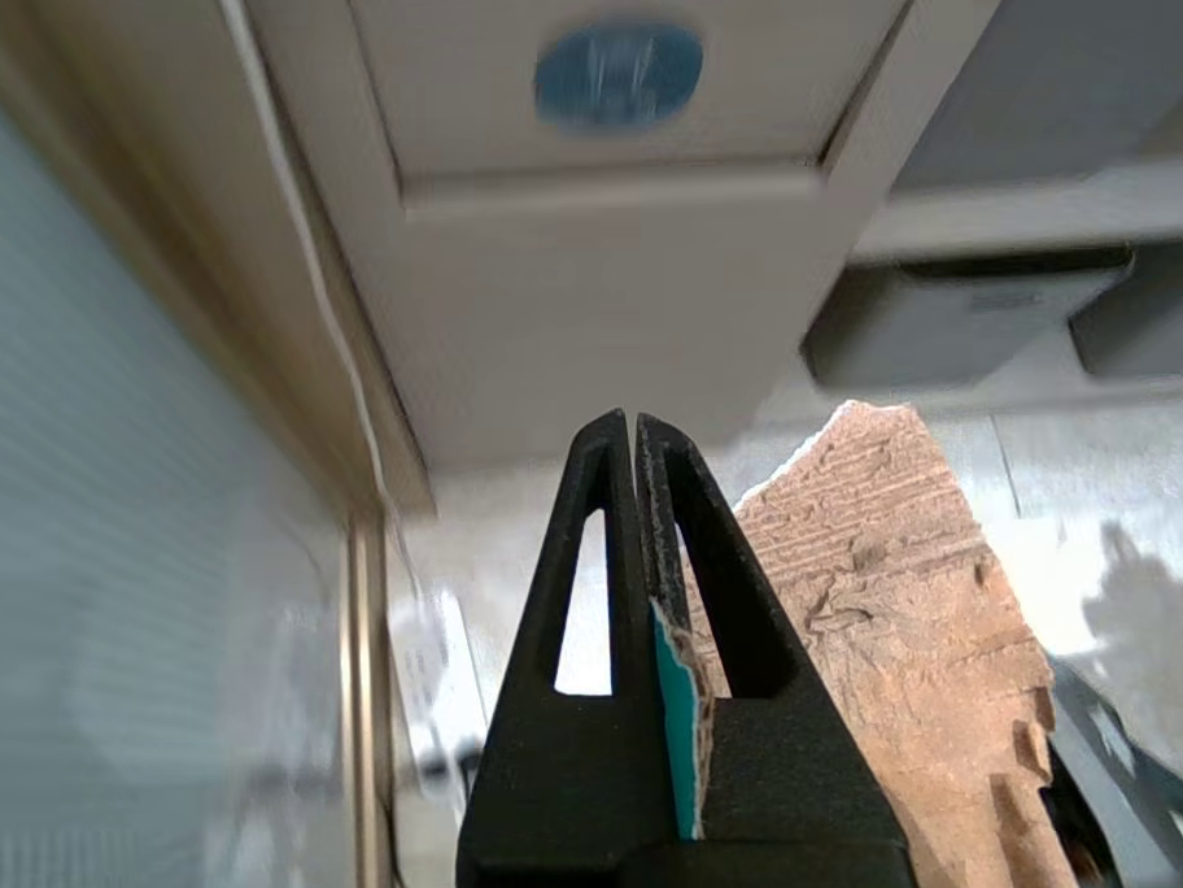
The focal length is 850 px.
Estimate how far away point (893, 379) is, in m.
1.079
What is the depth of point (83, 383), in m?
0.396
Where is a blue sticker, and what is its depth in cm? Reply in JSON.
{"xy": [618, 73], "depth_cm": 50.3}
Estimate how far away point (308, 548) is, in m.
0.790
